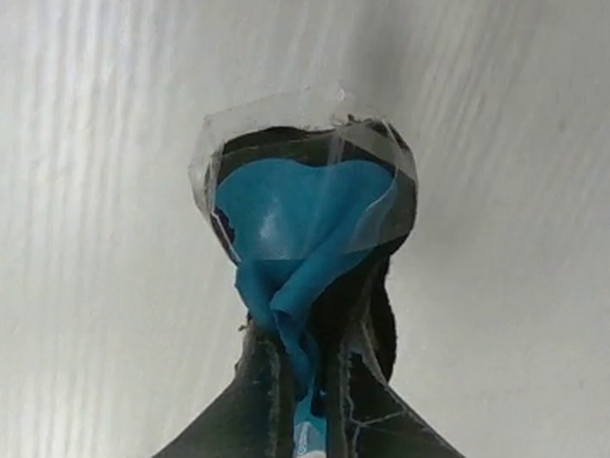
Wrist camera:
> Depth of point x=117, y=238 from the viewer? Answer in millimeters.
214 mm
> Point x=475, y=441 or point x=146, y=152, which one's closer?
Point x=146, y=152
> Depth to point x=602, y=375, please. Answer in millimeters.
223 mm
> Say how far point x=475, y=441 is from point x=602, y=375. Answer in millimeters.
45 mm
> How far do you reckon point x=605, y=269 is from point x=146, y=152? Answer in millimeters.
133 mm
